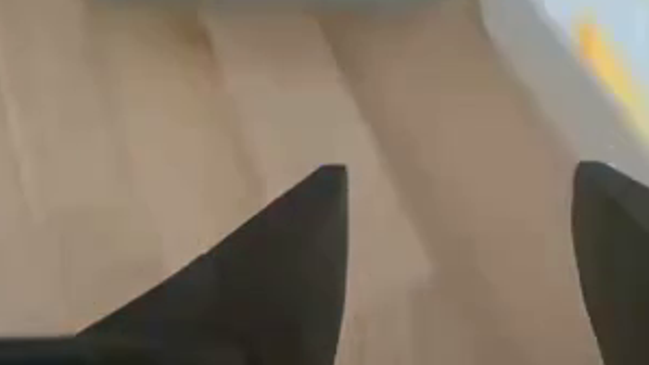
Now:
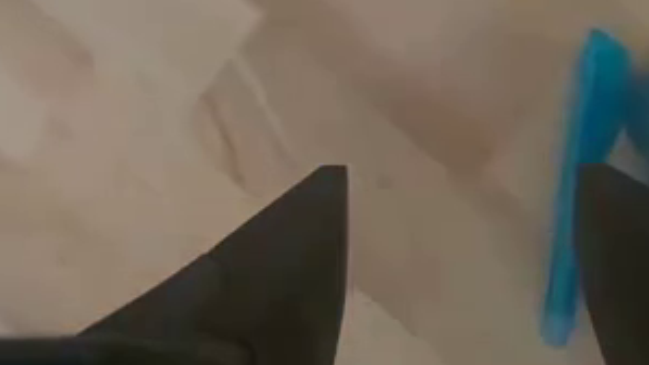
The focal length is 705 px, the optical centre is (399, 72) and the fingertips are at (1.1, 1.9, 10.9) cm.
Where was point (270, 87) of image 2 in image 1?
[415, 329]
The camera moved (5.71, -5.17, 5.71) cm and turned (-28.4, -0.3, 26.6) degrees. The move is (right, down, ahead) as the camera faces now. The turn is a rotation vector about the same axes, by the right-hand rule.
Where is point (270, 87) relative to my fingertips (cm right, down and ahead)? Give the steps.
Match in image 1: (415, 329)
Lens distortion: small
With the camera's turn undone = (415, 329) rotated by (28.4, 0.3, -26.6) degrees = (447, -53)
Shift in x = 447 - 270 = 177 px
Pixels from centre = 447 - 399 = 48 px
Depth = (focal length * move right - pixels from centre * move ahead) / shift = (705 * 5.71 - 48 * 5.71) / 177 = (4025.55 - 274.08) / 177 = 3751.47 / 177 = 21.2 cm
Right of the camera = (x - centre x) * depth / focal length = (270 - 399) * 21.2 / 705 = -3.9 cm
Down from the camera = (y - centre y) * depth / focal length = (87 - 72) * 21.2 / 705 = 0.5 cm
Offset = (right, down, depth) - fingertips = (-3.9, 0.5, 21.2) - (1.1, 1.9, 10.9) = (-5.0, -1.4, 10.3) cm
Between the fingers? no
